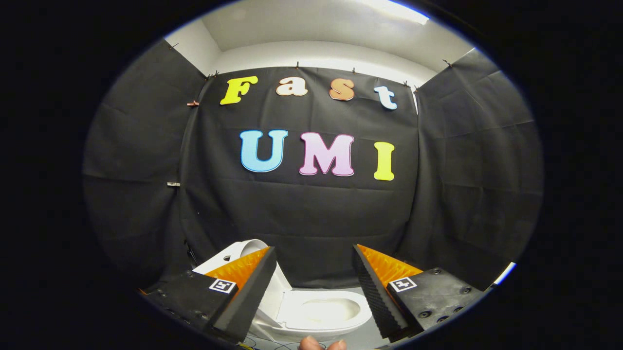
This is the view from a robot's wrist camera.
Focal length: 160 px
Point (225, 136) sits 980 mm from the camera.
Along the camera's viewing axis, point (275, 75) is 1060 mm out.
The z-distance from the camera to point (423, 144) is 1092 mm.
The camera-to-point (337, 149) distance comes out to 1061 mm.
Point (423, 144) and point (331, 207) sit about 978 mm from each other.
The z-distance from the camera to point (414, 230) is 1044 mm.
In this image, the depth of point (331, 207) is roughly 1024 mm.
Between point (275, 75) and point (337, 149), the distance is 960 mm.
